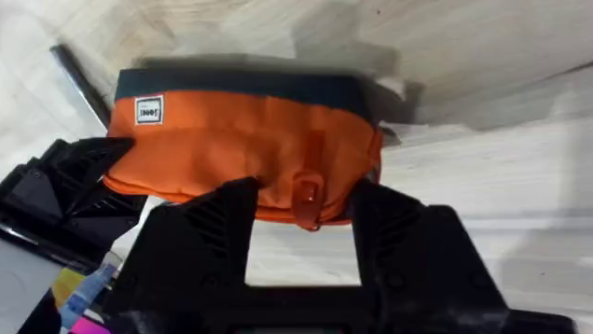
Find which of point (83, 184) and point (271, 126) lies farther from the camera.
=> point (83, 184)
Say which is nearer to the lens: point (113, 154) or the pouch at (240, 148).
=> the pouch at (240, 148)
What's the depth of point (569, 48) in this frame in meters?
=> 0.158 m
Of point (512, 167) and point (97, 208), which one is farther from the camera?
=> point (97, 208)
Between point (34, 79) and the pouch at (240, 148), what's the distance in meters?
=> 0.322 m
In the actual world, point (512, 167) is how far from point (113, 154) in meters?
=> 0.285 m
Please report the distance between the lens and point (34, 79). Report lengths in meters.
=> 0.380 m
